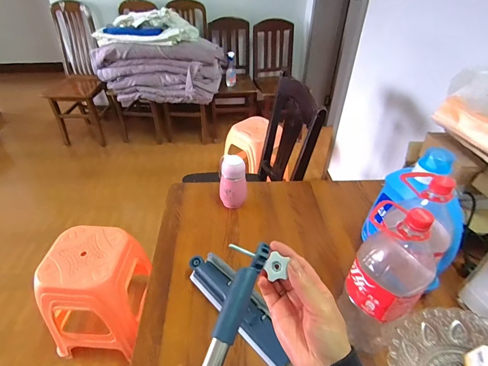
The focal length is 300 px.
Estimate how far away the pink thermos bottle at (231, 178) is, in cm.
84.2
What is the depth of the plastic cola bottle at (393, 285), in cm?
49.2
